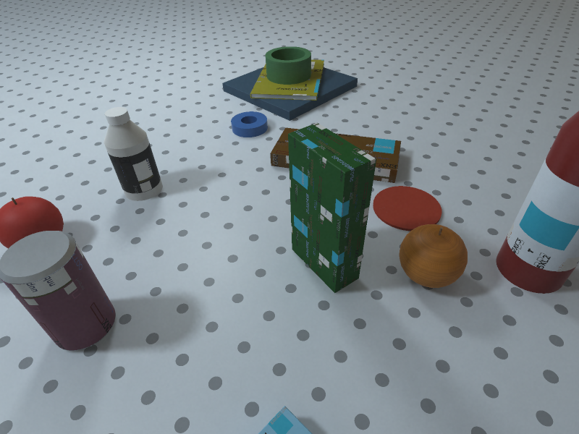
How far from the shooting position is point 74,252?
35.5 cm

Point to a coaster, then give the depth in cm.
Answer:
(406, 207), 55.9 cm

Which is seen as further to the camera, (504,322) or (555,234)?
(504,322)

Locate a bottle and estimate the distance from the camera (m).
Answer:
[131,156], 0.544 m

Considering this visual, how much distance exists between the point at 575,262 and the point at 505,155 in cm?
30.5

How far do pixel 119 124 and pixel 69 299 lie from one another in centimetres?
26.7

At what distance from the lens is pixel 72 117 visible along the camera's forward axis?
81.7cm

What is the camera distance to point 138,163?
1.823ft

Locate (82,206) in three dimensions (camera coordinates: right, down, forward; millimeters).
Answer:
(-323, -16, 590)

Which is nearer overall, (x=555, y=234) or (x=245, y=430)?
(x=245, y=430)

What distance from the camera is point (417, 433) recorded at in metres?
0.338

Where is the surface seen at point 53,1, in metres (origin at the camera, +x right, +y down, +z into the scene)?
(-1.027, -0.941, 1.650)

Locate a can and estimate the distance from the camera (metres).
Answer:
[58,288], 0.346 metres

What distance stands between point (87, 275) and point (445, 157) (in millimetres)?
576

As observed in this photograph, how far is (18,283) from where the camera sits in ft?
1.073

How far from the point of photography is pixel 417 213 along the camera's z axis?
1.805 feet

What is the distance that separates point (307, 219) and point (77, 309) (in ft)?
0.831

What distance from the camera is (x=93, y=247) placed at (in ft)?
1.713

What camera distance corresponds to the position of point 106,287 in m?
0.470
